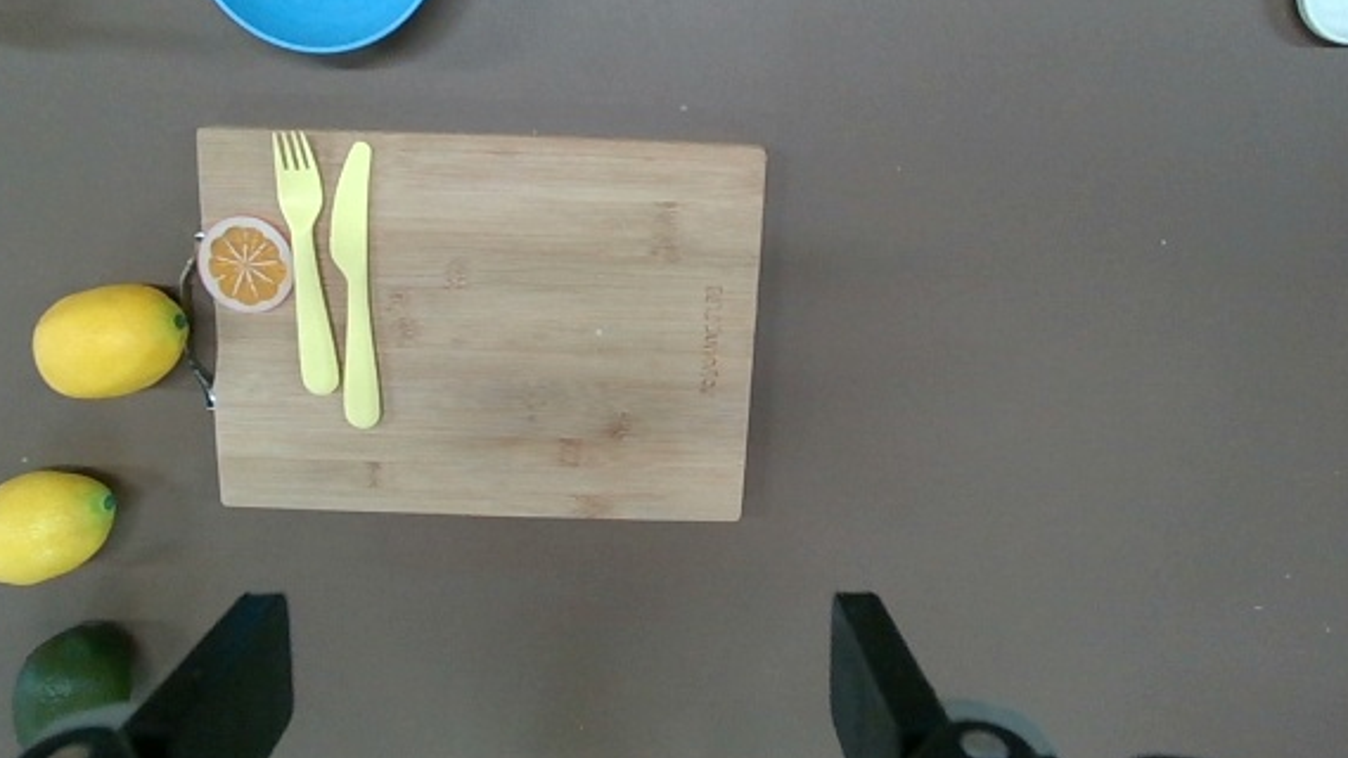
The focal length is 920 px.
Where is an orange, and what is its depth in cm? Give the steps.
Position in the image: (242, 254)
Edge pixels: (245, 216), (245, 311)
Size in pixels = 311 - 216 = 95 px
Actual size ≈ 5.7 cm
Distance from the camera = focal length * actual size / size in pixels = 920 * 5.7 / 95 = 55.2 cm
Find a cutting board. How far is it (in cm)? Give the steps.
Position in the image: (562, 280)
Edge pixels: (216, 315), (751, 335)
Size in pixels = sqrt((751 - 216)^2 + (335 - 315)^2) = 535 px
Actual size ≈ 32.2 cm
Distance from the camera = focal length * actual size / size in pixels = 920 * 32.2 / 535 = 55.4 cm
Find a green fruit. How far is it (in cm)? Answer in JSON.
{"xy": [79, 671], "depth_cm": 56.0}
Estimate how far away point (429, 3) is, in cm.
52.5
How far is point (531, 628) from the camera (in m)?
0.608
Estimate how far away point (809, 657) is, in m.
0.614
